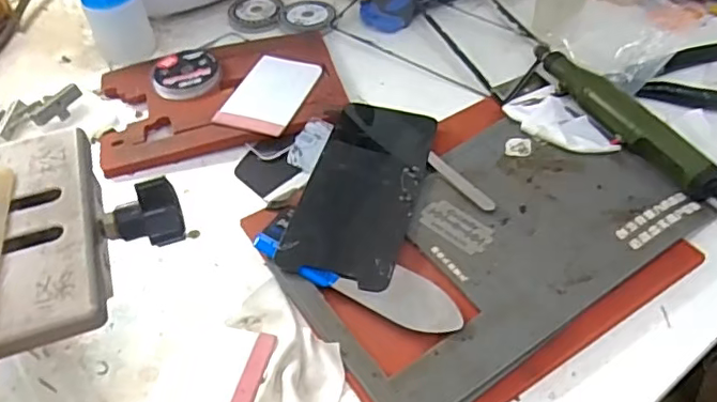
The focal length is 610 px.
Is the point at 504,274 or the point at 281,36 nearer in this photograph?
the point at 504,274

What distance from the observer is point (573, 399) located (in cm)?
28.6

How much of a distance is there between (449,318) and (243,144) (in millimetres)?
185

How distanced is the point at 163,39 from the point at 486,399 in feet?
1.253

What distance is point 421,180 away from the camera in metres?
0.363

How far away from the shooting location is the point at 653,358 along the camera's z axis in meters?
0.298

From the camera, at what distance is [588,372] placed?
11.57 inches

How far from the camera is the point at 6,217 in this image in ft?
0.566

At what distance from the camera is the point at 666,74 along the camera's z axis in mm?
443

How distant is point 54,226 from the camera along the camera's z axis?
171 mm

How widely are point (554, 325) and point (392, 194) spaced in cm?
11.6

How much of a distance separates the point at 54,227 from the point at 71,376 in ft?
0.545

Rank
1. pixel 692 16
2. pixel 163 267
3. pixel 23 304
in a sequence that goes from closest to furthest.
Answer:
pixel 23 304 < pixel 163 267 < pixel 692 16

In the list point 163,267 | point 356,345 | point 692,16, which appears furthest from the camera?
point 692,16

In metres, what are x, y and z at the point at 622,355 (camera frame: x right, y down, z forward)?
(0.129, 0.076, 0.300)

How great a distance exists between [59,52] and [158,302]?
26.8cm

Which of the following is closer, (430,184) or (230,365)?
(230,365)

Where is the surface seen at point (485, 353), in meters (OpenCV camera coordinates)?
(0.060, 0.072, 0.291)

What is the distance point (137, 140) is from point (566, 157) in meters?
0.278

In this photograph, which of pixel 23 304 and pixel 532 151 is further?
pixel 532 151

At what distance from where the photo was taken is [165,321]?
32.5 centimetres

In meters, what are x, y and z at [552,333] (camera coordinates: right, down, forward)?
(0.095, 0.064, 0.298)

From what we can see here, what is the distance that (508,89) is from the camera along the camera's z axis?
0.429m
